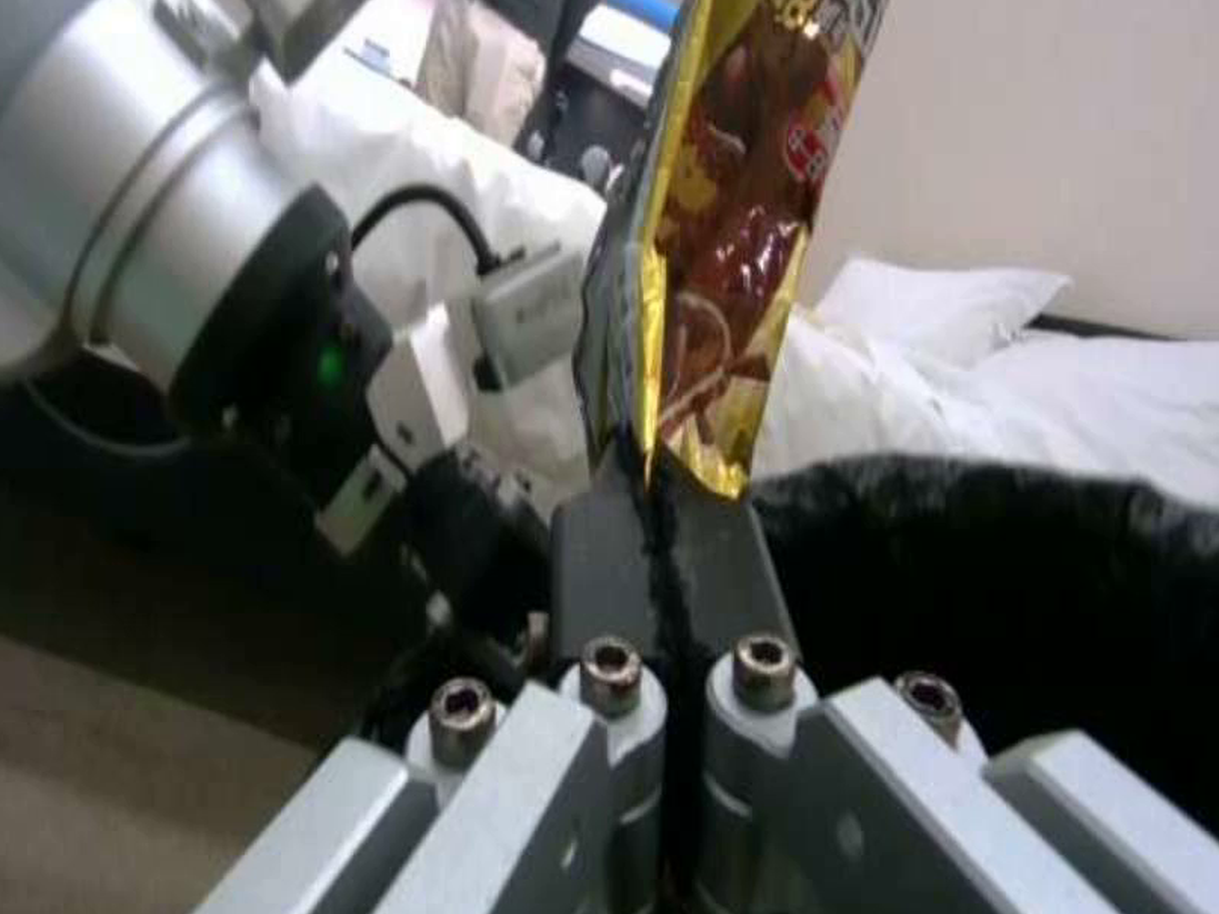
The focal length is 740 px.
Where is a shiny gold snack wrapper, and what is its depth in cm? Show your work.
Location: (784, 14)
Edge pixels: (646, 167), (813, 216)
Size in pixels = √((813 − 646)² + (216 − 167)²) = 174 px
Actual size ≈ 3.6 cm
Distance from the camera = focal length × actual size / size in pixels = 740 × 3.6 / 174 = 15.3 cm
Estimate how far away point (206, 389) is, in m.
0.247
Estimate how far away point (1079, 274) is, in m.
1.447
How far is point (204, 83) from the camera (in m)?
0.234
